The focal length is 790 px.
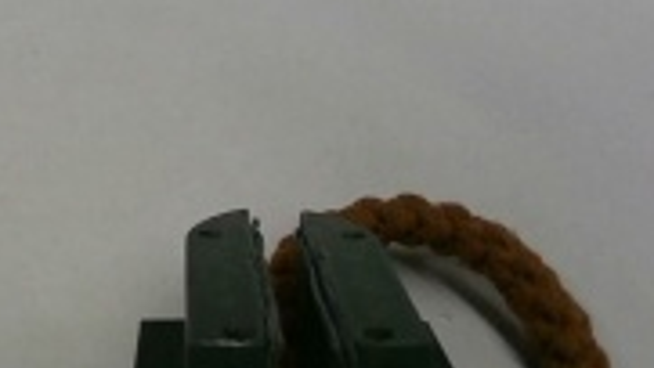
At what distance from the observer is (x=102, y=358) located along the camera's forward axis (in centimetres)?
11.1

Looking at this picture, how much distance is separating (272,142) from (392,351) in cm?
6.7

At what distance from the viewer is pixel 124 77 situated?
13.9 centimetres

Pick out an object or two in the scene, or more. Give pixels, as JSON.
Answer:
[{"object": "braided brown hair tie", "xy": [507, 290]}]

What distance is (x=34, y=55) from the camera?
0.140 m

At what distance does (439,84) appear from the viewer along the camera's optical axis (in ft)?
0.473

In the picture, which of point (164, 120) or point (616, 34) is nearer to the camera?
point (164, 120)

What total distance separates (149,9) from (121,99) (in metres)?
0.022

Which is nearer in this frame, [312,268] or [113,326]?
[312,268]

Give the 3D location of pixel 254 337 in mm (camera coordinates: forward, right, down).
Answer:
(75, -7, 15)

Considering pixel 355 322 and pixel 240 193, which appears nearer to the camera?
pixel 355 322

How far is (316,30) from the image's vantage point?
149 millimetres

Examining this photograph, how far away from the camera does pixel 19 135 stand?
130mm

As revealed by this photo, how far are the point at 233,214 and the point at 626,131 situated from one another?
77mm

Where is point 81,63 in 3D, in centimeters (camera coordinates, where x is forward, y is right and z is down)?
(14.0, -4.5, -2.2)

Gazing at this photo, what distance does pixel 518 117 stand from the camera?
0.142 meters

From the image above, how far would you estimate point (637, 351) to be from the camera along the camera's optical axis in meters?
0.121

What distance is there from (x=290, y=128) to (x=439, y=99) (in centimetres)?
2.7
